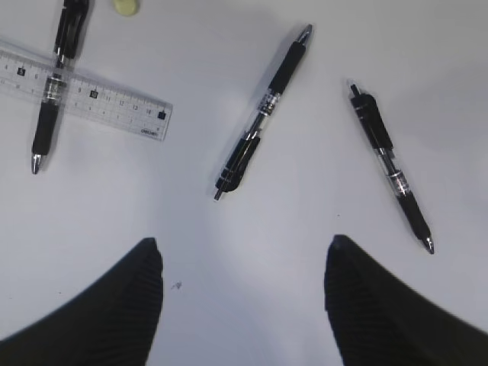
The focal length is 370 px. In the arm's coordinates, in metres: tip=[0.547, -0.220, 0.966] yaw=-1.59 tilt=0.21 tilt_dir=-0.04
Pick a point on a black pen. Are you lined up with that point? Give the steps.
Black pen: pixel (232, 173)
Going straight down, the gripper lands at: (236, 154)
Gap right in the image ≈ -0.003 m
Gap up in the image ≈ -0.014 m
Image right, in the arm's axes = (cos(yaw), sin(yaw)) = (cos(-1.59), sin(-1.59)) = (-0.019, -1.000)
Image up, in the arm's axes = (-sin(yaw), cos(yaw)) = (1.000, -0.019)
Move = gap right * image right + gap up * image up = -0.003 * (-0.019, -1.000) + (-0.014) * (1.000, -0.019) = (-0.014, 0.003) m
New position = tip + move = (0.547, -0.220) + (-0.014, 0.003) = (0.533, -0.217) m
Distance to move = sqrt((-0.014)^2 + 0.003^2) = 0.014 m
Lined up (within 0.02 m)? 0.014 < 0.02, so yes
